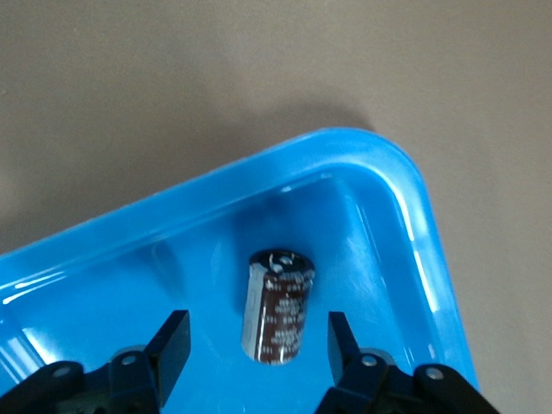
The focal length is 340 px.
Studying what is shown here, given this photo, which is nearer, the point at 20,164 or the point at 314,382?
the point at 20,164

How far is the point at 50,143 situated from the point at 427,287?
0.18 m

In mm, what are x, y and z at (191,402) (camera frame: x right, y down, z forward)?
(-51, 118, 200)

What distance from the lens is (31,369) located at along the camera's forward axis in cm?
19.0

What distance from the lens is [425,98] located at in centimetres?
14.9

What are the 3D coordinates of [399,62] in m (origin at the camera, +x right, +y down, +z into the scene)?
(0.054, -0.063, 0.145)

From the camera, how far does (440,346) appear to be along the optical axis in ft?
0.49

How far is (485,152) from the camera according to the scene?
0.16 m

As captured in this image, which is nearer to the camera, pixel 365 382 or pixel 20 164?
pixel 365 382

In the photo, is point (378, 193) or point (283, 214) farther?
point (283, 214)

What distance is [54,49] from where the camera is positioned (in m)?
0.15

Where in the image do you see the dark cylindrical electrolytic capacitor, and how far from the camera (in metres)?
[279, 306], 0.143 metres

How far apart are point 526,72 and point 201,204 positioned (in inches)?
5.94

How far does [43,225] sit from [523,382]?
0.28 metres

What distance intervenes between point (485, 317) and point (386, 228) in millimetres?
91

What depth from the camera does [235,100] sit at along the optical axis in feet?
0.49

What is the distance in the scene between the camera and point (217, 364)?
0.19 metres

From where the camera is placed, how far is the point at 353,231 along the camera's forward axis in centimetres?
16.6
